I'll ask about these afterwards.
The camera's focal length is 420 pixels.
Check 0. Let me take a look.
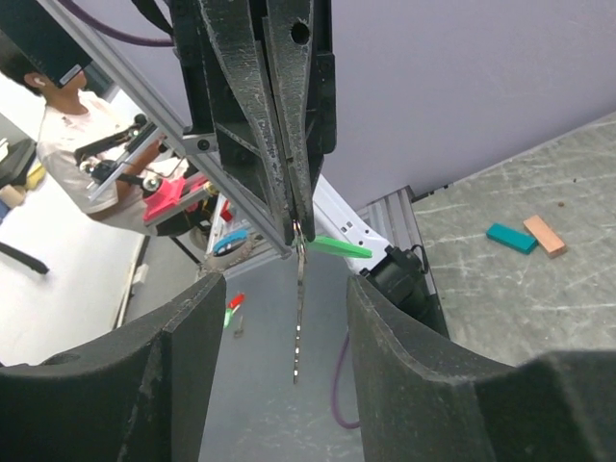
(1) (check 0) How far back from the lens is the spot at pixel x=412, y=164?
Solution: approximately 84.3 cm
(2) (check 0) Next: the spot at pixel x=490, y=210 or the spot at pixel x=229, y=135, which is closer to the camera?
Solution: the spot at pixel x=229, y=135
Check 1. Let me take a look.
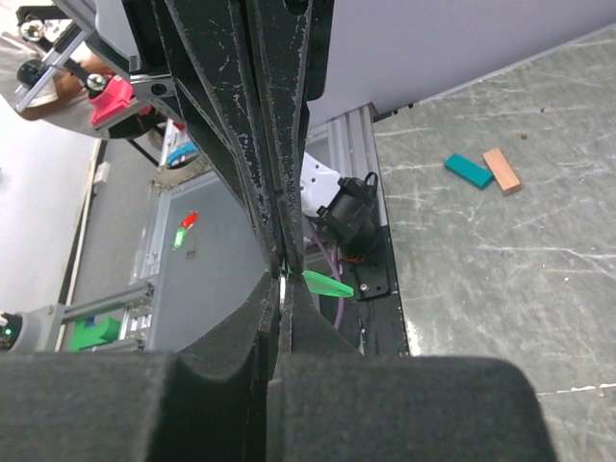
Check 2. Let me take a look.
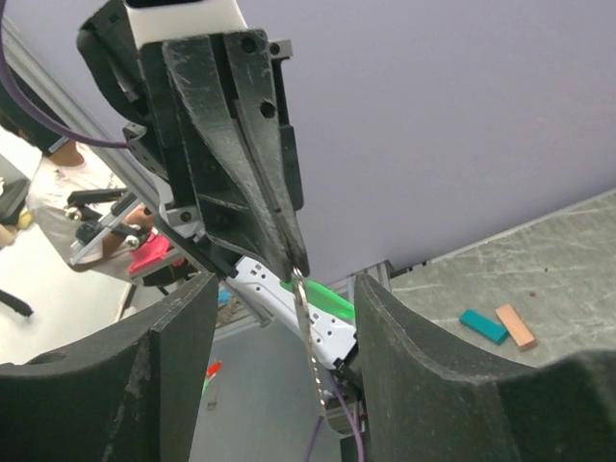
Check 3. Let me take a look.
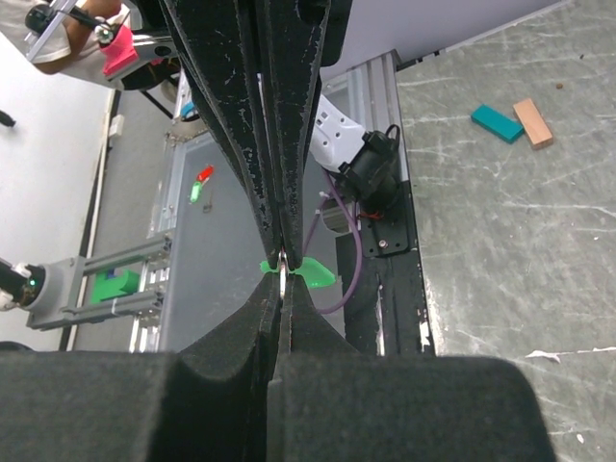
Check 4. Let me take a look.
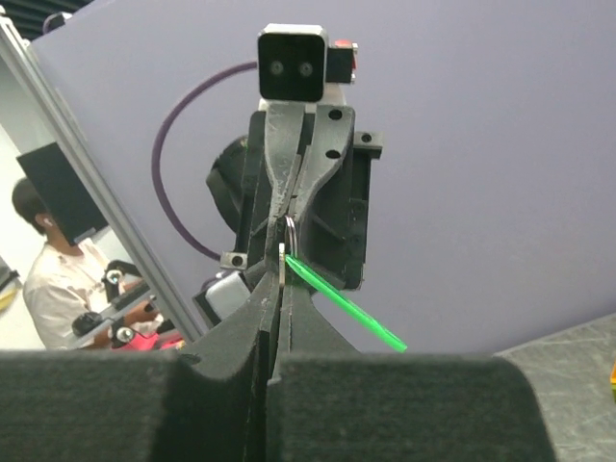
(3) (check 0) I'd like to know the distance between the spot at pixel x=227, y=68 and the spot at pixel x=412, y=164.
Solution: approximately 72.9 cm
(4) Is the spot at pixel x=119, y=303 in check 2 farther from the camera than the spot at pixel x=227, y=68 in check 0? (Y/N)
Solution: Y
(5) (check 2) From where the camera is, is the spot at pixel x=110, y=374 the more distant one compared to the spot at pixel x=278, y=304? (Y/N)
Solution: N
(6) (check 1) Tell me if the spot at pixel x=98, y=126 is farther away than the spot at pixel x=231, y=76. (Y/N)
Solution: Y
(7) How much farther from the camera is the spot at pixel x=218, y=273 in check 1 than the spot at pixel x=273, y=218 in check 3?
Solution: 66.5 cm
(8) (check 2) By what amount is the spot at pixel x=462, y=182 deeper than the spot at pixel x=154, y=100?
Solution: approximately 56.3 cm
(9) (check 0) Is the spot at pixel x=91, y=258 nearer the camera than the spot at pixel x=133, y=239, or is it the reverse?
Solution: the spot at pixel x=91, y=258
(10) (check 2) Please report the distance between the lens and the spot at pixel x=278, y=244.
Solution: approximately 17.1 cm
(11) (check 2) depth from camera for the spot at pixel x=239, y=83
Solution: approximately 19.6 cm
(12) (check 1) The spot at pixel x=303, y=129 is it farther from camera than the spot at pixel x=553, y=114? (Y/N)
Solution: N
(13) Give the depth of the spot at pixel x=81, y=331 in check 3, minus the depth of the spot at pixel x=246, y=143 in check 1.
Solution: 215.3 cm
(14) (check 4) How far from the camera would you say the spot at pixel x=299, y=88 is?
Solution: approximately 25.8 cm
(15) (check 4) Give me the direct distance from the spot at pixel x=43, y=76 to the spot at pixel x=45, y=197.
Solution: approximately 26.0 cm
